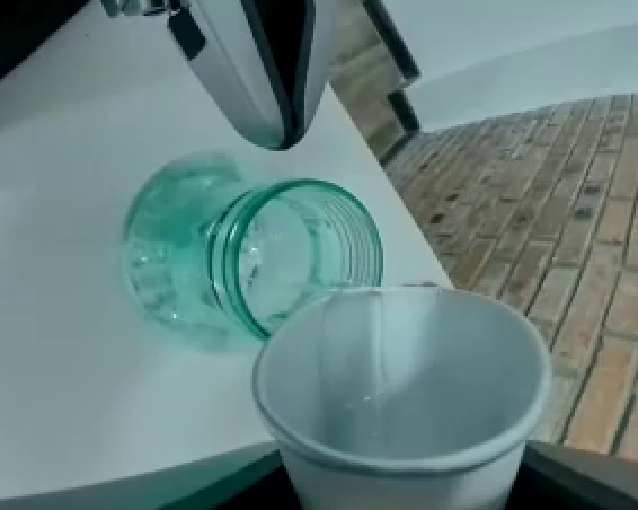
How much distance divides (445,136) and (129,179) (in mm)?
1177

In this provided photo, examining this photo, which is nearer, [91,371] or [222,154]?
[91,371]

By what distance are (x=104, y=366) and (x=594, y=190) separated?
0.776 meters

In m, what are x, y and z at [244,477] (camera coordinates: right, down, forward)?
(-0.018, 0.048, 0.067)

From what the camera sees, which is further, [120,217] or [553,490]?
[120,217]

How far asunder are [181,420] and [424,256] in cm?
37.5

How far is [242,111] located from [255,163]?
0.247 metres

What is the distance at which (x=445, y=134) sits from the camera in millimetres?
1208

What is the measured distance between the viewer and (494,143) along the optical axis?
913 millimetres

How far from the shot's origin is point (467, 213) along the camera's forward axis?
28.22 inches

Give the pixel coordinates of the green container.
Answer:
[251, 258]

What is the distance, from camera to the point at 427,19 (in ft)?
3.744

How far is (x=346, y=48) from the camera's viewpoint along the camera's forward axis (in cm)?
128.2

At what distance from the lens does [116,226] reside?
11.27 inches

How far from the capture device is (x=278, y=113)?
112 mm

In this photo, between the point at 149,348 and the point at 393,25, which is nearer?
the point at 149,348

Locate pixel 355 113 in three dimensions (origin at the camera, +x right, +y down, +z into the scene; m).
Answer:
(0.129, -0.568, 1.324)

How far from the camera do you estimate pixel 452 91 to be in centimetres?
119.4
